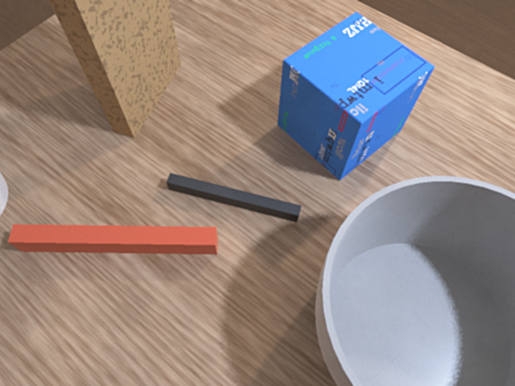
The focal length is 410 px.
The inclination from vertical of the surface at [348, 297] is 90 degrees.
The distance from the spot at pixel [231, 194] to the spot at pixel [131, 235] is 97 mm.
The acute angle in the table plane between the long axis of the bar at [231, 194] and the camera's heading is 76 degrees.
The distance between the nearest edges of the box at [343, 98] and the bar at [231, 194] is 54 mm.
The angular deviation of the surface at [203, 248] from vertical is 2 degrees.
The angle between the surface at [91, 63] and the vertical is 0 degrees.
